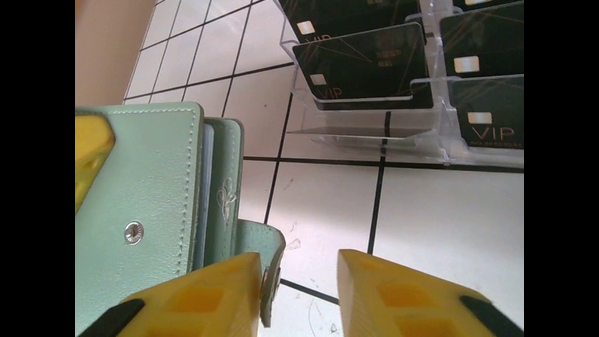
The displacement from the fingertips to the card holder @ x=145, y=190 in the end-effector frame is 0.060 metres to the left, 0.006 metres up and 0.033 metres forward.
